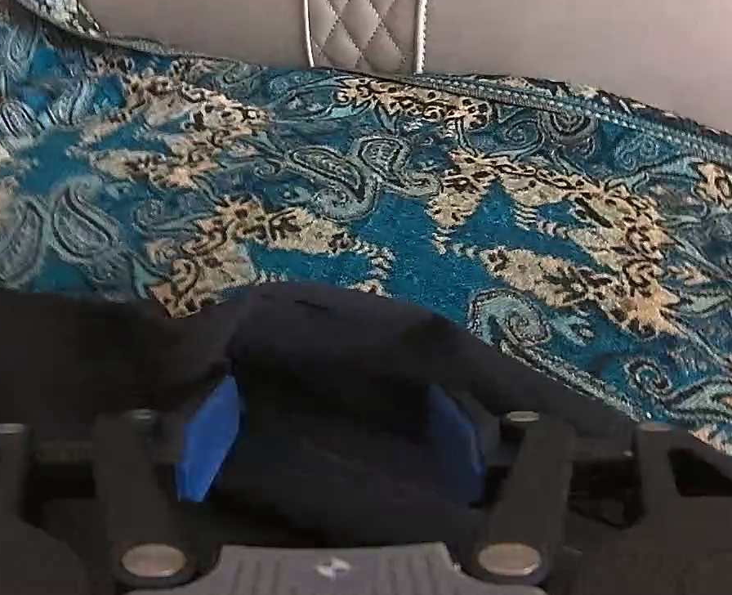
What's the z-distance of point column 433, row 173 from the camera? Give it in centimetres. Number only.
29.0

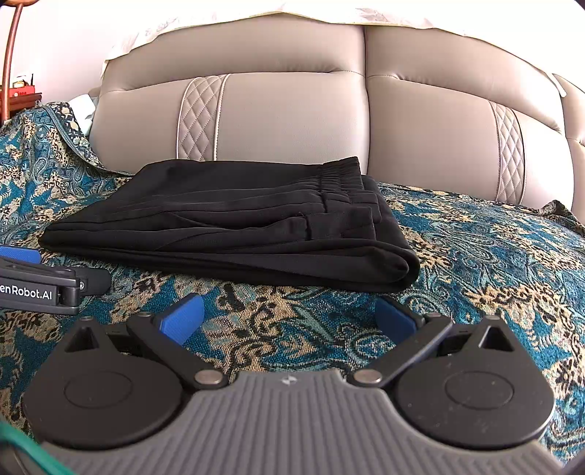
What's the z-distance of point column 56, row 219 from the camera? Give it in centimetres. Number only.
27.2

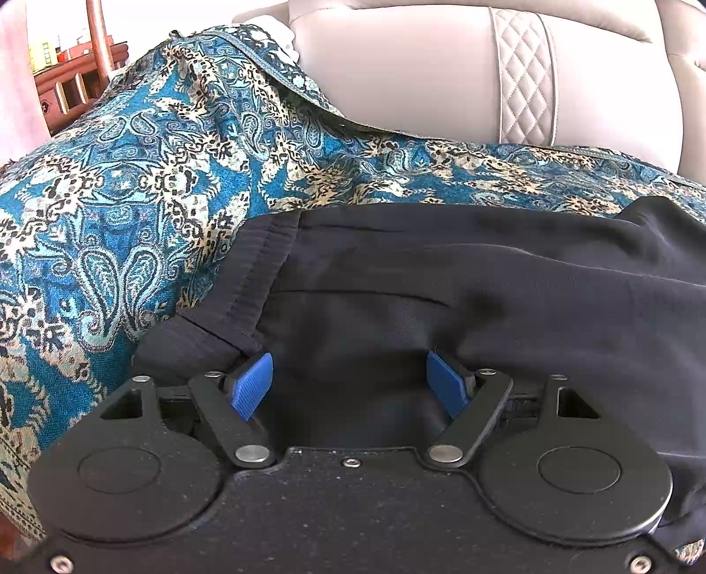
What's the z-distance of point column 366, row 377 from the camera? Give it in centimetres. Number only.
14.0

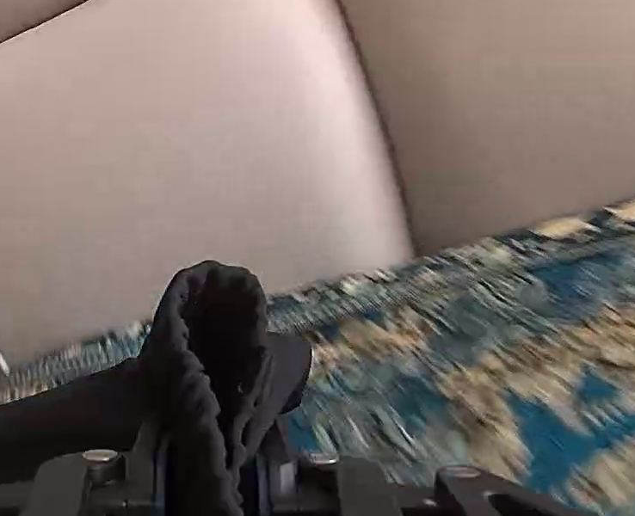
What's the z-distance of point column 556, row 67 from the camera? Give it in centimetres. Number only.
36.2

